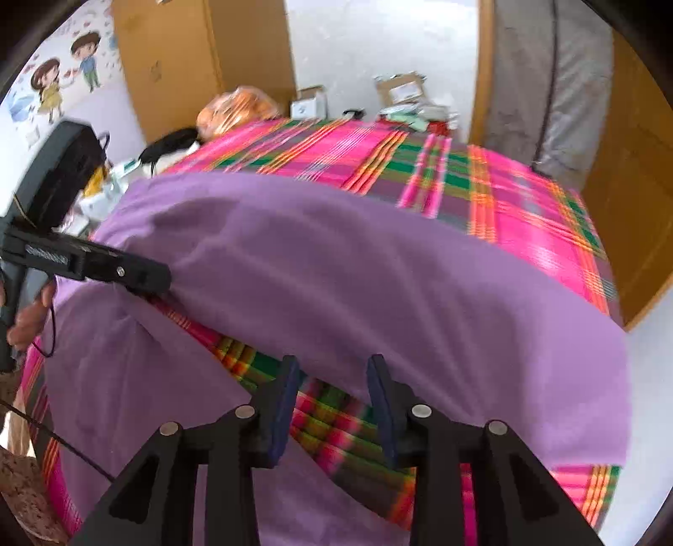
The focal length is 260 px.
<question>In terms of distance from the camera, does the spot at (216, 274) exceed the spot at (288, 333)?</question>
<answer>Yes</answer>
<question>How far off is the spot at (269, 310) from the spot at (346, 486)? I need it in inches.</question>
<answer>4.6 inches</answer>
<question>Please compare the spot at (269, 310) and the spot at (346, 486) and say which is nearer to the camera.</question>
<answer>The spot at (346, 486)</answer>
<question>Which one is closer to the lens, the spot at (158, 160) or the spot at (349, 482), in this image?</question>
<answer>The spot at (349, 482)</answer>
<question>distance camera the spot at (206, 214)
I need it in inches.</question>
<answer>9.4 inches</answer>
